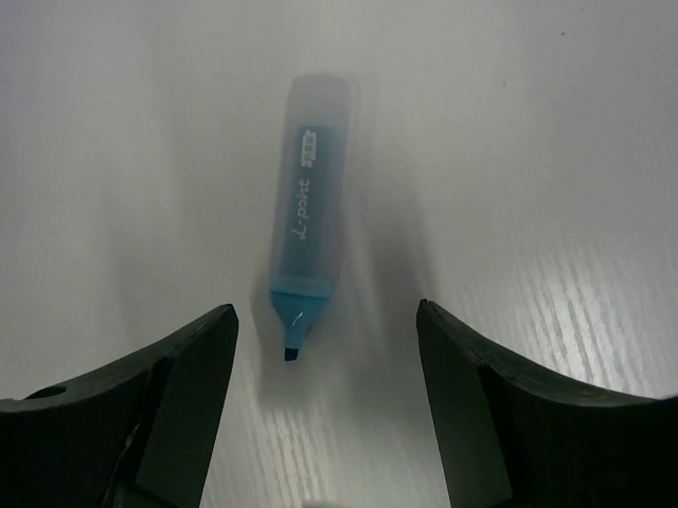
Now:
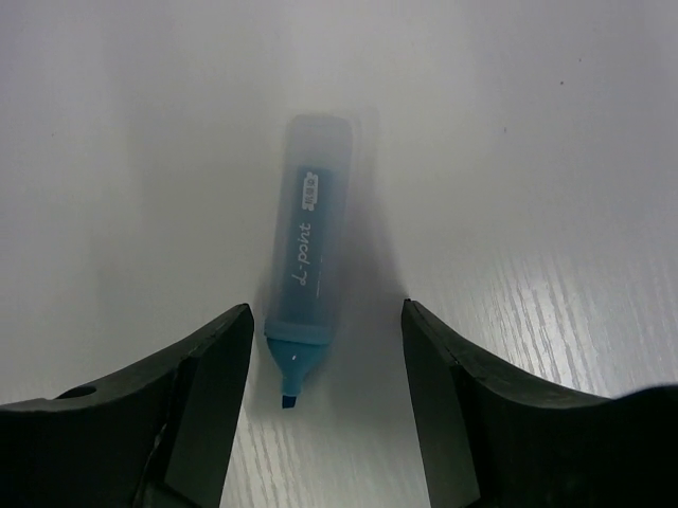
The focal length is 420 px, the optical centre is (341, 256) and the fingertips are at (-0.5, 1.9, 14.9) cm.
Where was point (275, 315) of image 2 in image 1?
[277, 271]
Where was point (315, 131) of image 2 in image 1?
[314, 91]
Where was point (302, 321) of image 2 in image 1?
[302, 274]
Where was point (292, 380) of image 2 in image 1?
[294, 332]
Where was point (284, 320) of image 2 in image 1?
[284, 273]
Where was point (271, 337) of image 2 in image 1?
[273, 290]
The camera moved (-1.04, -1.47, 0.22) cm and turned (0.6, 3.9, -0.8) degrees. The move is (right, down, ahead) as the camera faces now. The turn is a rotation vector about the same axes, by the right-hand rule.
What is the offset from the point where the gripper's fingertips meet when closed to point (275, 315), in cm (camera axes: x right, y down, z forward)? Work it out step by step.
Match in image 1: (277, 271)
Lens distortion: small
Without the rotation = (277, 271) rotated by (-0.6, -3.9, 0.8) degrees = (247, 275)
Shift in y = 275 - 315 = -40 px
Pixels from centre = 275 - 256 = 19 px
Depth = (focal length * move down - pixels from centre * move ahead) / shift = (420 * (-1.47) - 19 * 0.22) / (-40) = (-617.4 - 4.18) / (-40) = -621.58 / (-40) = 15.5 cm
Right of the camera = (x - centre x) * depth / focal length = (275 - 341) * 15.5 / 420 = -2.4 cm
Down from the camera = (y - centre y) * depth / focal length = (315 - 256) * 15.5 / 420 = 2.2 cm
Offset = (right, down, depth) - fingertips = (-2.4, 2.2, 15.5) - (-0.5, 1.9, 14.9) = (-1.9, 0.3, 0.6) cm
Between the fingers? yes
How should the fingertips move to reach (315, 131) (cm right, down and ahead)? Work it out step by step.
Match in image 1: (314, 91)
Lens distortion: small
Without the rotation = (314, 91) rotated by (-0.6, -3.9, 0.8) degrees = (288, 94)
Shift in y = 94 - 131 = -37 px
Pixels from centre = 94 - 256 = -162 px
Depth = (focal length * move down - pixels from centre * move ahead) / shift = (420 * (-1.47) - (-162) * 0.22) / (-37) = (-617.4 - (-35.64)) / (-37) = -581.76 / (-37) = 15.7 cm
Right of the camera = (x - centre x) * depth / focal length = (315 - 341) * 15.7 / 420 = -1.0 cm
Down from the camera = (y - centre y) * depth / focal length = (131 - 256) * 15.7 / 420 = -4.7 cm
Offset = (right, down, depth) - fingertips = (-1.0, -4.7, 15.7) - (-0.5, 1.9, 14.9) = (-0.5, -6.6, 0.8) cm
Between the fingers? no
